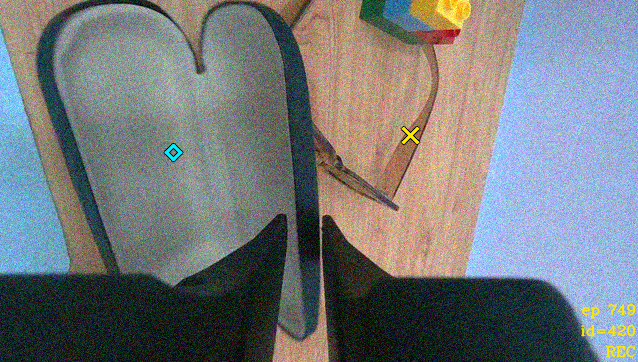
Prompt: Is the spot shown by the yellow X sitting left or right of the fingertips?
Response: Right

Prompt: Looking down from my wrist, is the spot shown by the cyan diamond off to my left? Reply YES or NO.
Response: YES

